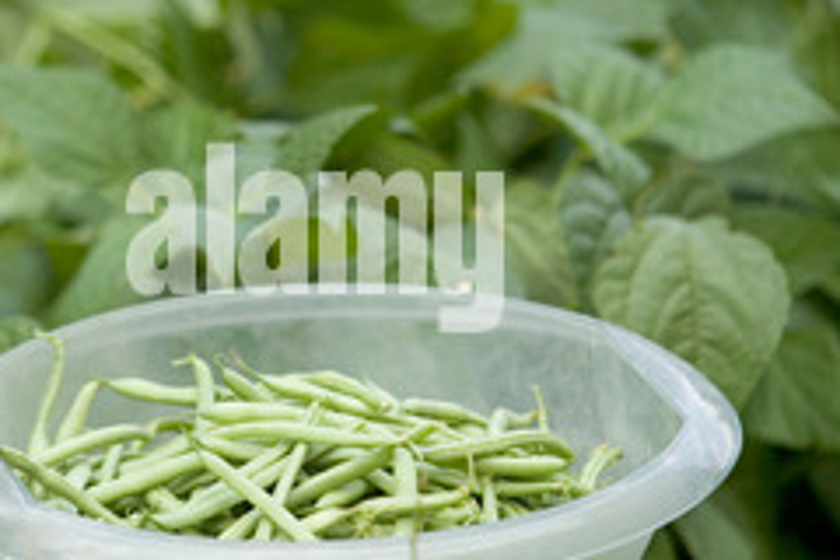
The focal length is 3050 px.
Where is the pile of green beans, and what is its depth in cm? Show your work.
Location: (295, 460)
Opposite edges: (1, 453), (603, 467)
Apparent size = √((603 - 1)² + (467 - 453)²) = 602 px
Physical size ≈ 20.6 cm
Distance = focal length × physical size / apparent size = 3050 × 20.6 / 602 = 104.4 cm
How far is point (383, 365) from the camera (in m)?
1.16
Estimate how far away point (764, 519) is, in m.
1.34
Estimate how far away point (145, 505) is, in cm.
104.6
